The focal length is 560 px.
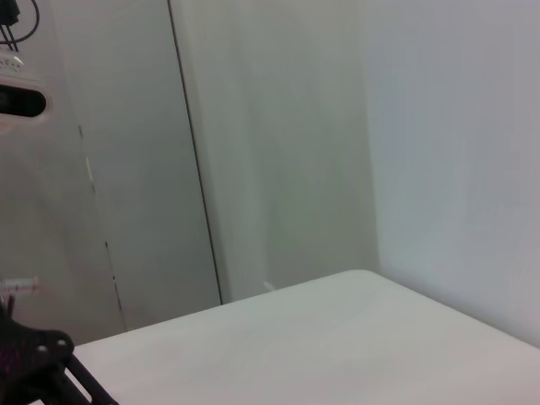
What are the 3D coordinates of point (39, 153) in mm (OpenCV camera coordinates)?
(-806, -170, 1980)

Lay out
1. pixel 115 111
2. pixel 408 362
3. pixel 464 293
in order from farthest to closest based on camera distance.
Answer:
pixel 115 111
pixel 464 293
pixel 408 362

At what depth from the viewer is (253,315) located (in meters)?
0.731

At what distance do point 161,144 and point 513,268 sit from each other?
165.3cm

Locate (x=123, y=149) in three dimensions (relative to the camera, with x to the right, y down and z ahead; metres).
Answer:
(-0.529, -0.190, 2.040)

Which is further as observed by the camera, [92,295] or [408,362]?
[92,295]

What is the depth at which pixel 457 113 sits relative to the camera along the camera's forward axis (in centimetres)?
60.2

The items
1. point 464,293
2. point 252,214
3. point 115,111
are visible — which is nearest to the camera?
point 464,293

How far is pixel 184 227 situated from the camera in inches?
83.94

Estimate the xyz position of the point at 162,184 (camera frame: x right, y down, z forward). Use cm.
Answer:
(-40.0, -6.9, 208.8)

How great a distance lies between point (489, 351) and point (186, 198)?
164.9 centimetres

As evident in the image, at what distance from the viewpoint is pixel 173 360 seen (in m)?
0.635

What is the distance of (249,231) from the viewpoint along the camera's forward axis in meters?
1.716

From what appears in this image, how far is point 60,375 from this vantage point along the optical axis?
313 mm

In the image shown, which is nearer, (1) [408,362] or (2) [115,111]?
(1) [408,362]

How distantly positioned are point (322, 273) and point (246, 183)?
0.465 m

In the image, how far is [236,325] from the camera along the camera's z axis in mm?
708

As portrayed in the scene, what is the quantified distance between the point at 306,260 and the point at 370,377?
2.676 ft

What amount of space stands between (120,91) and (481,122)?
164.6cm

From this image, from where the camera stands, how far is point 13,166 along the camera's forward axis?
6.460 ft

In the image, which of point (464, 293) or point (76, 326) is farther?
point (76, 326)

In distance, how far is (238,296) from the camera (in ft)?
6.475

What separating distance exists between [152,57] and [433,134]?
1.559 meters
